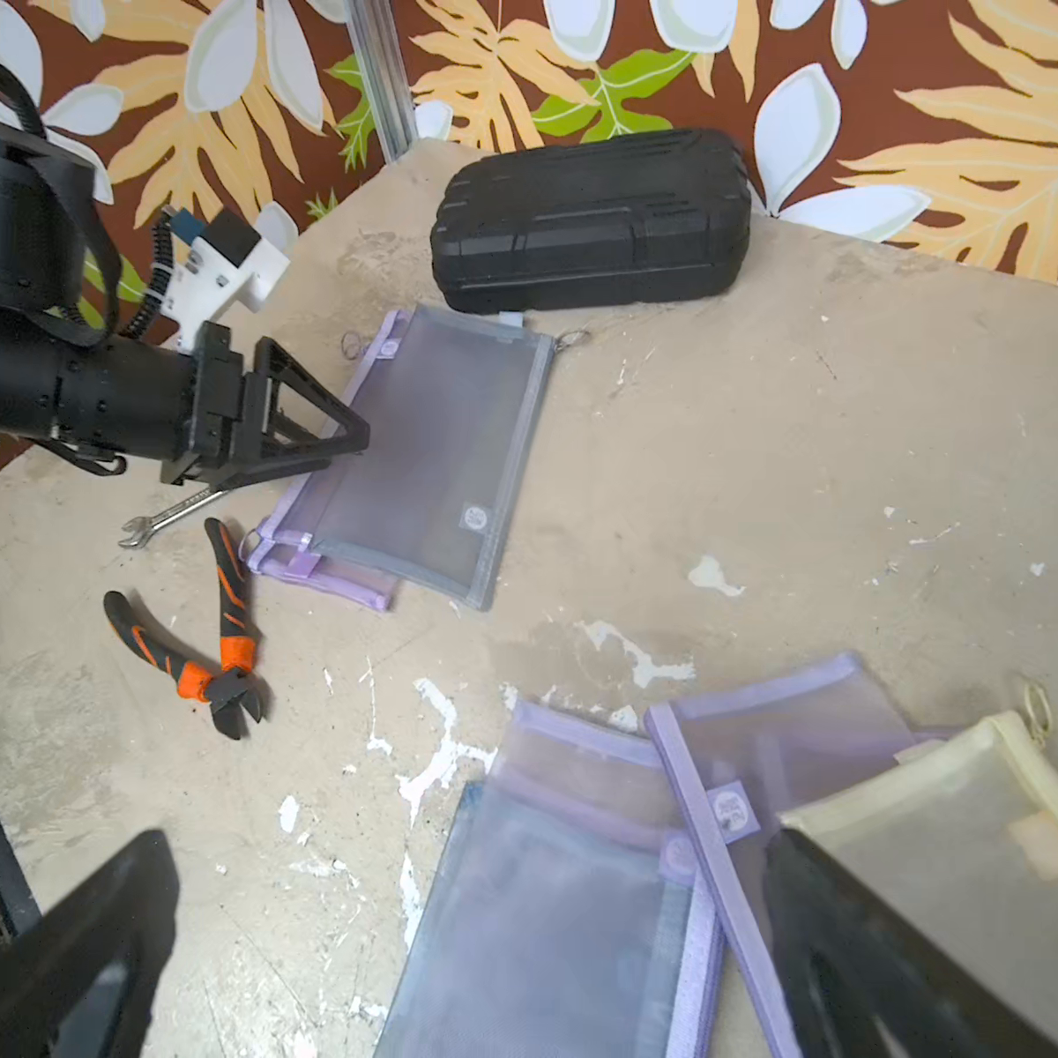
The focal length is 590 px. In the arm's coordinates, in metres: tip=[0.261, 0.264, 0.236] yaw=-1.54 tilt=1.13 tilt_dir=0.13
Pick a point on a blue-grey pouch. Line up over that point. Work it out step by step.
Blue-grey pouch: pixel (540, 924)
Spot straight below the gripper: (564, 958)
Error right in the image ~ -0.010 m
Error up in the image ~ 0.012 m
Image right, in the arm's axes = (cos(yaw), sin(yaw)) = (cos(-1.54), sin(-1.54)) = (0.031, -1.000)
Image up, in the arm's axes = (-sin(yaw), cos(yaw)) = (1.000, 0.031)
Move = error right * image right + error up * image up = -0.010 * (0.031, -1.000) + 0.012 * (1.000, 0.031) = (0.012, 0.010) m
Target = tip + move = (0.261, 0.264) + (0.012, 0.010) = (0.273, 0.274) m
Distance to move = sqrt(0.012**2 + 0.010**2) = 0.016 m
Lined up before moving (within 0.02 m)? 0.016 < 0.02, so yes
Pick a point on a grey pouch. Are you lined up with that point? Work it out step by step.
Grey pouch: pixel (440, 458)
Spot straight below the gripper: (564, 958)
Error right in the image ~ -0.064 m
Error up in the image ~ 0.286 m
Image right, in the arm's axes = (cos(yaw), sin(yaw)) = (cos(-1.54), sin(-1.54)) = (0.031, -1.000)
Image up, in the arm's axes = (-sin(yaw), cos(yaw)) = (1.000, 0.031)
Move = error right * image right + error up * image up = -0.064 * (0.031, -1.000) + 0.286 * (1.000, 0.031) = (0.284, 0.073) m
Target = tip + move = (0.261, 0.264) + (0.284, 0.073) = (0.545, 0.337) m
Distance to move = sqrt(0.284**2 + 0.073**2) = 0.293 m
Lined up (within 0.02 m)? 0.293 >= 0.02, so no
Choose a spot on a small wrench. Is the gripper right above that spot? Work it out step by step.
Small wrench: pixel (163, 521)
Spot straight below the gripper: (564, 958)
Error right in the image ~ -0.288 m
Error up in the image ~ 0.267 m
Image right, in the arm's axes = (cos(yaw), sin(yaw)) = (cos(-1.54), sin(-1.54)) = (0.031, -1.000)
Image up, in the arm's axes = (-sin(yaw), cos(yaw)) = (1.000, 0.031)
Move = error right * image right + error up * image up = -0.288 * (0.031, -1.000) + 0.267 * (1.000, 0.031) = (0.258, 0.296) m
Target = tip + move = (0.261, 0.264) + (0.258, 0.296) = (0.519, 0.560) m
Distance to move = sqrt(0.258**2 + 0.296**2) = 0.393 m
Lined up (within 0.02 m)? 0.393 >= 0.02, so no
